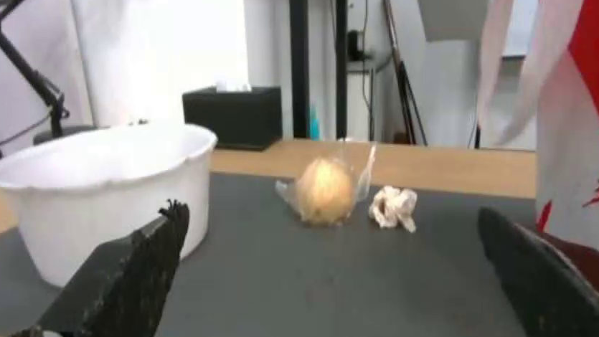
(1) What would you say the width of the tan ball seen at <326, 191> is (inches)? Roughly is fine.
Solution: 3 in
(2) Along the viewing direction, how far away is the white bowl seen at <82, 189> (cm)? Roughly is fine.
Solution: 30 cm
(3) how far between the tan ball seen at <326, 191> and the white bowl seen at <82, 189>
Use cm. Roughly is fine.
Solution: 26 cm
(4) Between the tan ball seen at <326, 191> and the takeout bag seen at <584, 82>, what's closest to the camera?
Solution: the takeout bag
